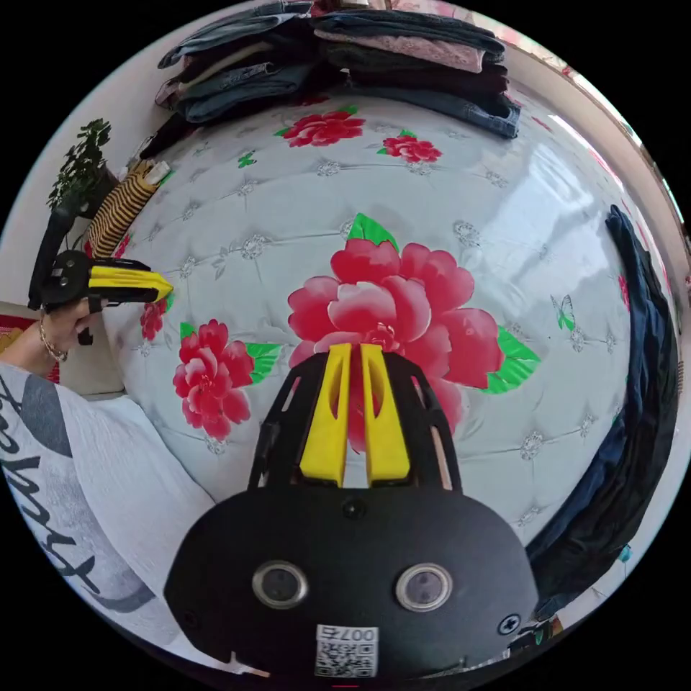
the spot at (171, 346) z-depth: 8.1 inches
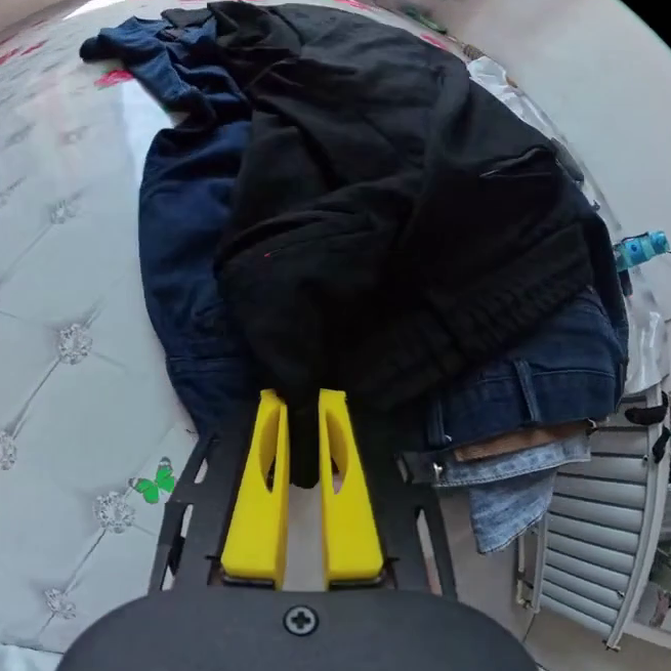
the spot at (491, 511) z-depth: 6.8 inches
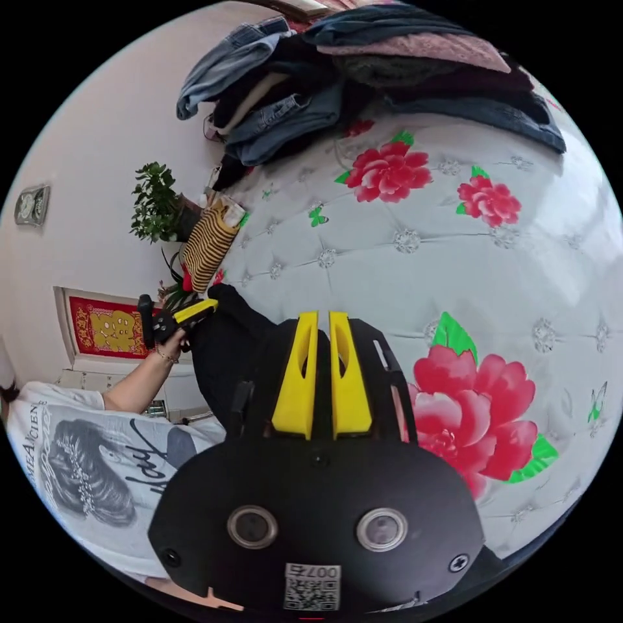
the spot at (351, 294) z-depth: 9.0 inches
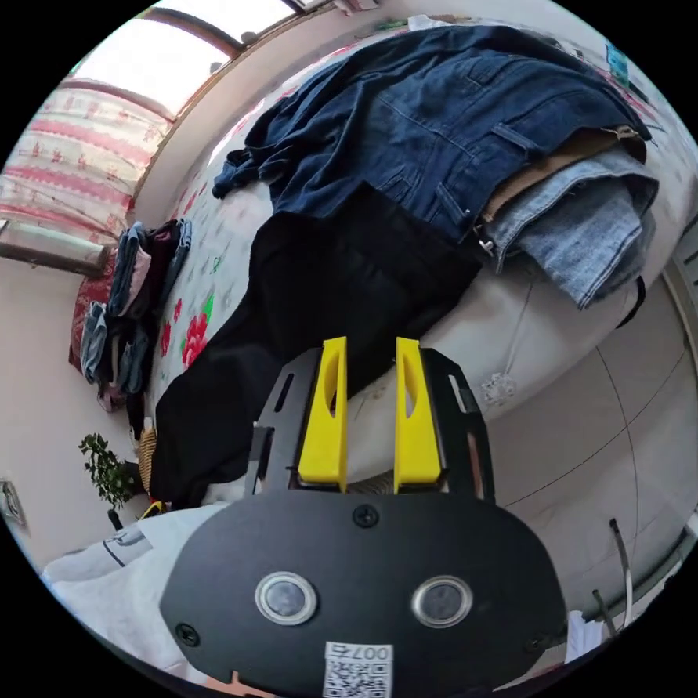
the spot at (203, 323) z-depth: 17.2 inches
